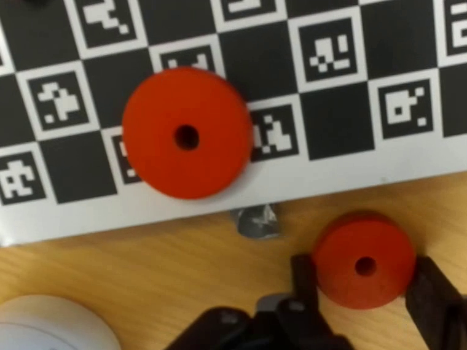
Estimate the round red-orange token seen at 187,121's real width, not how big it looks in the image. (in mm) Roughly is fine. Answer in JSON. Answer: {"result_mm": 36}
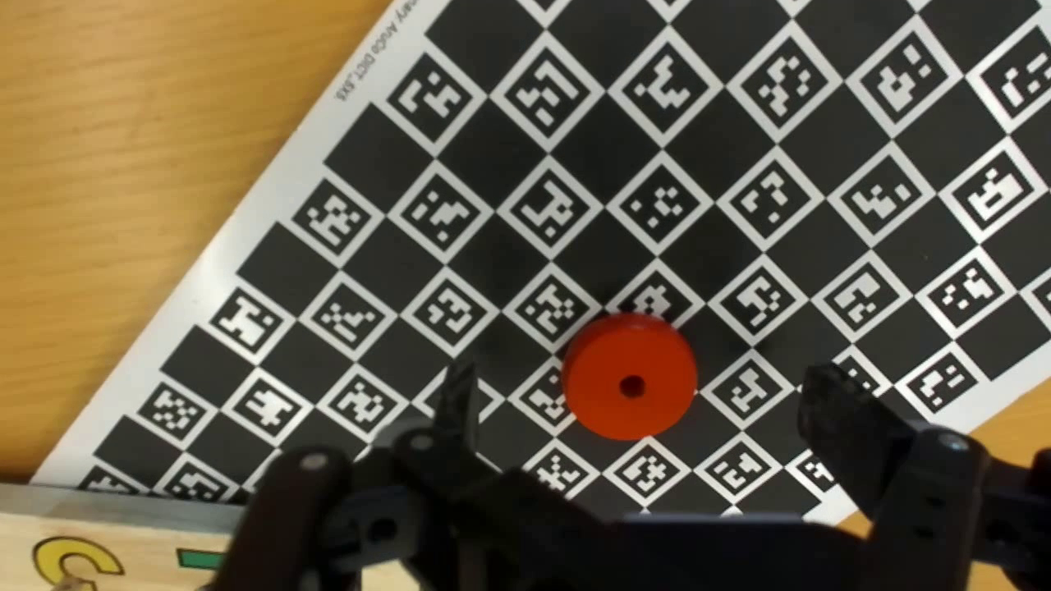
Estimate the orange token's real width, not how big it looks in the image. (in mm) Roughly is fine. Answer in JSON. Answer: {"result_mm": 36}
